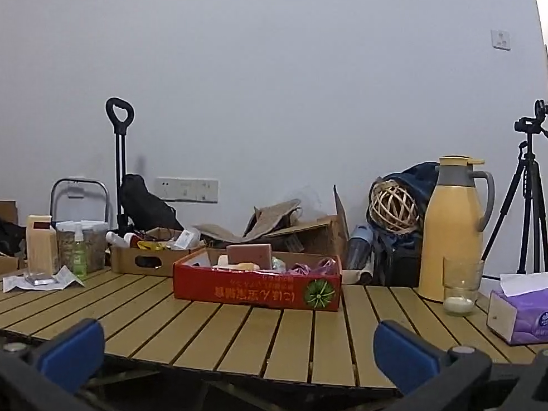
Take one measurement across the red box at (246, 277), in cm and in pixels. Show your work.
Actual size: about 31.2 cm
Endpoints: (173, 273), (340, 284)
Size in pixels = sqrt((340 - 173)^2 + (284 - 273)^2) = 167 px
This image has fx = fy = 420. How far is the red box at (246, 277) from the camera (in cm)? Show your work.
Depth = focal length * actual size / size in pixels = 420 * 31.2 / 167 = 78.5 cm
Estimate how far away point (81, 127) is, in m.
1.660
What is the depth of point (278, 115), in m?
1.522
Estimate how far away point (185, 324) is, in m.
0.664
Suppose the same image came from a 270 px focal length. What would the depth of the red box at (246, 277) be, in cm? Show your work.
Depth = focal length * actual size / size in pixels = 270 * 31.2 / 167 = 50.4 cm
